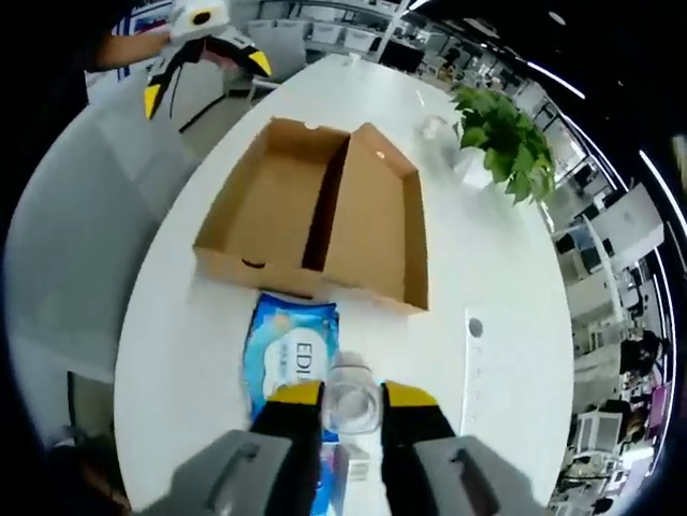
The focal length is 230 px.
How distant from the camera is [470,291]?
1.356ft

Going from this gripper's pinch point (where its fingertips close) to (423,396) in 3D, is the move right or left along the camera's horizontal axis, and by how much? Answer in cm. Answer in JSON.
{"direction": "right", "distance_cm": 2.0}

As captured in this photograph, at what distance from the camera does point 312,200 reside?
14.81 inches

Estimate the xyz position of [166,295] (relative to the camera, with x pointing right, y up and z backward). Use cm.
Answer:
(-27.2, -2.7, -24.5)

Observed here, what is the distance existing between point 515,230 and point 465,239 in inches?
11.85

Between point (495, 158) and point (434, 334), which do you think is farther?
point (495, 158)

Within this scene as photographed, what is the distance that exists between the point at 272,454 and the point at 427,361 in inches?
12.88

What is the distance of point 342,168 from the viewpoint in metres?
0.31

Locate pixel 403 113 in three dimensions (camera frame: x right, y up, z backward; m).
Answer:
(0.182, 0.606, -0.669)

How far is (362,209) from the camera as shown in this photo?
311 mm

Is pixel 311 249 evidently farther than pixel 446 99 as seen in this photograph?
No

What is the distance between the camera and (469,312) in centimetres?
39.3

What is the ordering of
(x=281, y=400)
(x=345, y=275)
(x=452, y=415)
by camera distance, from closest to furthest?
(x=281, y=400)
(x=345, y=275)
(x=452, y=415)

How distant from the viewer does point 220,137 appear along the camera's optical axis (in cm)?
134.9

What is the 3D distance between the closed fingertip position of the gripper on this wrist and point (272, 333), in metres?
0.16

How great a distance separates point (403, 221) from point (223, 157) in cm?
38.8

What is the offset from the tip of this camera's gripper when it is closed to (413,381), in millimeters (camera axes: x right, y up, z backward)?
(79, -104, -182)

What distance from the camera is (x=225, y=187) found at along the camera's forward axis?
245 millimetres

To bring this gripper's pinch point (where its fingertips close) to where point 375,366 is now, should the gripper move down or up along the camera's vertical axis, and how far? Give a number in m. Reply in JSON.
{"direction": "down", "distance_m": 0.073}

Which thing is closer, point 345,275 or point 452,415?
point 345,275

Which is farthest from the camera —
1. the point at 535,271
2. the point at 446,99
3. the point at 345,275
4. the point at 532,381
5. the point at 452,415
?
the point at 446,99

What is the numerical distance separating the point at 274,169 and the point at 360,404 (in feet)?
1.38

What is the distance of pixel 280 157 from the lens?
39.5 cm

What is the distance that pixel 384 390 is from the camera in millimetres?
104

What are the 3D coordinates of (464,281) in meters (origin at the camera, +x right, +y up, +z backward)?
(0.222, -0.010, -0.418)

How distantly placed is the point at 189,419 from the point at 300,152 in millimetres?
494

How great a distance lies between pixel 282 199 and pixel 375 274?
20.7cm
